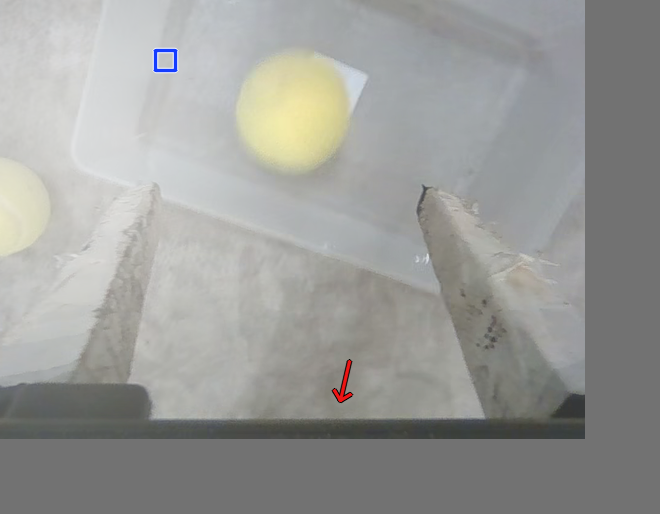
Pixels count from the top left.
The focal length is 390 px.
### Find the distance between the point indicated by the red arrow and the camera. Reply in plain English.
Close to 35.1 centimeters.

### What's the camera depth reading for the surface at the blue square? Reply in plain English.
Somewhere near 27.5 centimeters.

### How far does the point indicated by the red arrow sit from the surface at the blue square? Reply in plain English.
approx 31.5 centimeters

